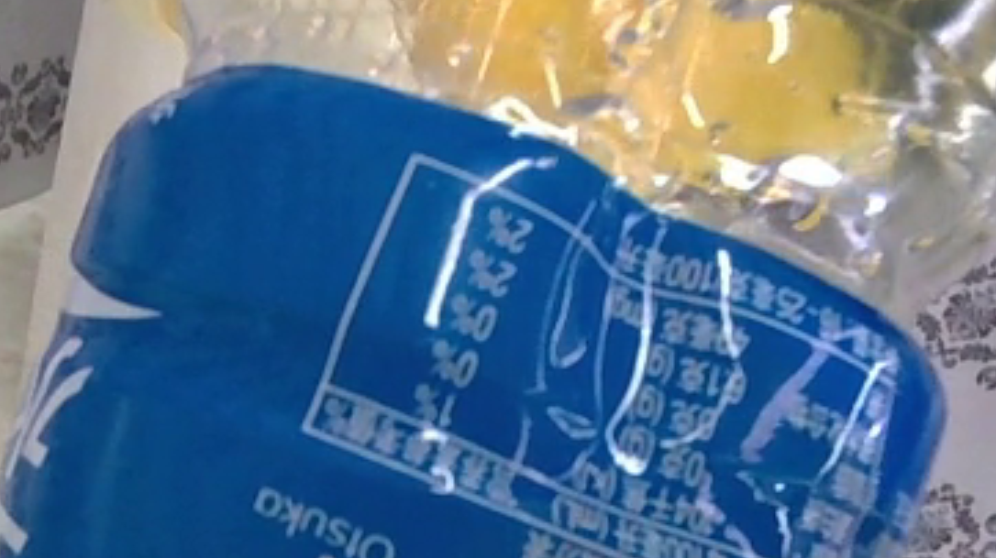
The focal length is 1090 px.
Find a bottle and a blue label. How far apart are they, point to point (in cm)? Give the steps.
Bottle: at (474, 441), depth: about 5.6 cm
Blue label: at (449, 512), depth: about 5.6 cm
Gap in the image plane: about 0.4 cm
Depth gap = 5.6 - 5.6 = 0.0 cm
Straight-line distance = sqrt(gap in the image plane^2 + depth gap^2) = sqrt(0.4^2 + 0.0^2) = 0.4 cm
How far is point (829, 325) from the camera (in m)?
0.060
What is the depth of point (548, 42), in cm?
6.6
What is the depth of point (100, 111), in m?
0.424
